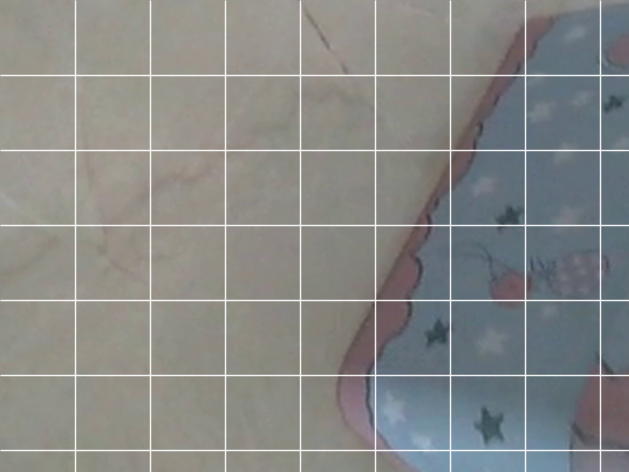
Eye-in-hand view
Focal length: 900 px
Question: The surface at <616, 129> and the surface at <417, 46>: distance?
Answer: About 51 millimeters

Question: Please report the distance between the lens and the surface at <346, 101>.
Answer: About 199 millimeters

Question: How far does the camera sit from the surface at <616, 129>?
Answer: About 189 millimeters

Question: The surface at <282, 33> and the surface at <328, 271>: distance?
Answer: About 52 millimeters

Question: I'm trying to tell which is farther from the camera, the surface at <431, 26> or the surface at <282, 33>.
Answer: The surface at <431, 26>

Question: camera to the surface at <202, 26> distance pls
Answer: About 174 millimeters

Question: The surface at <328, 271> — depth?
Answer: About 197 millimeters

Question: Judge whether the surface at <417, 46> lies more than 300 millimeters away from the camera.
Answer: Nope

